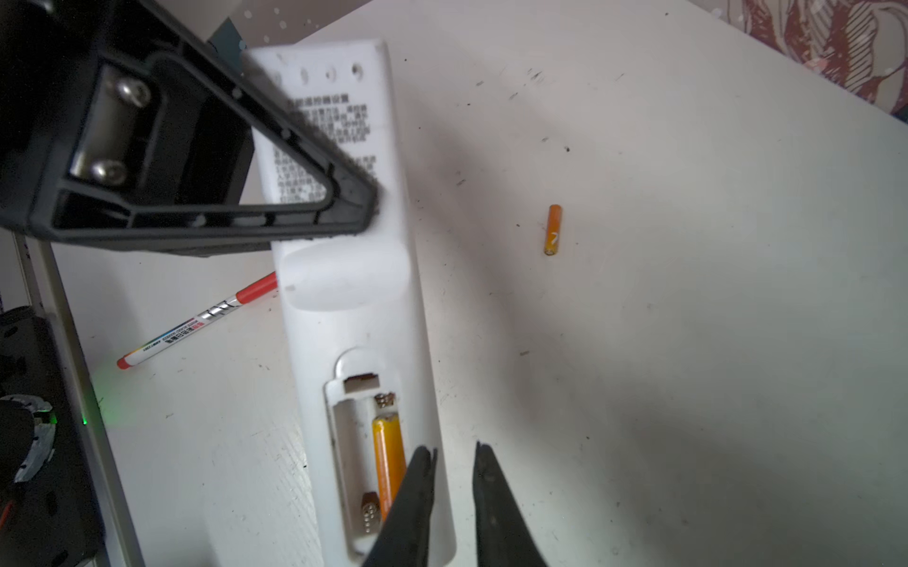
(1) Facing the camera, which way do I nudge the spare battery at <552, 229> so it gets nearer the remote, my left or right?
Solution: right
(2) If the gripper drifted off the remote and ended up over the spare battery at <552, 229>, which way did it drift, right or left?
Solution: right
(3) If the camera fired its flash, would the remote catch more of that light than the spare battery at <552, 229>?
Solution: yes
